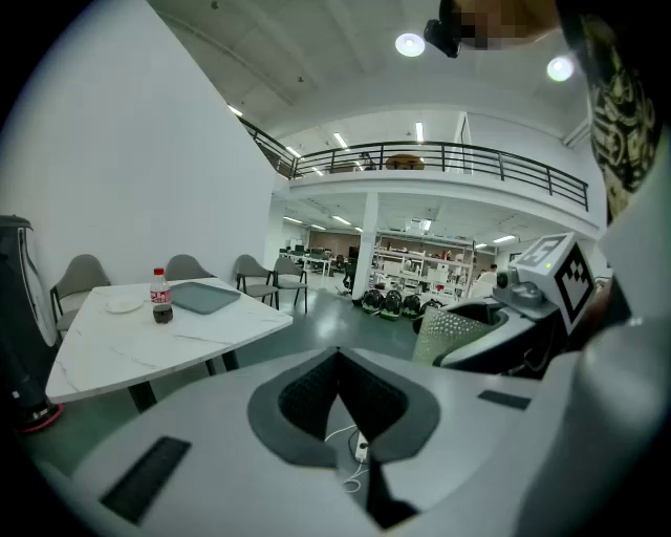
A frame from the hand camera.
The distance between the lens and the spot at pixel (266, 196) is 1.94 m.
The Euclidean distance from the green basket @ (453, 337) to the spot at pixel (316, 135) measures 7.79 m.
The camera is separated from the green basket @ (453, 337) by 0.11 m.
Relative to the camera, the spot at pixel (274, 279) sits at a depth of 2.04 m.
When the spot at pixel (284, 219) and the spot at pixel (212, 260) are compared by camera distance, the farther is the spot at pixel (284, 219).
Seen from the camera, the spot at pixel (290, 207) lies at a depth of 5.31 m.
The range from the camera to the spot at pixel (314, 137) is 5.54 m.
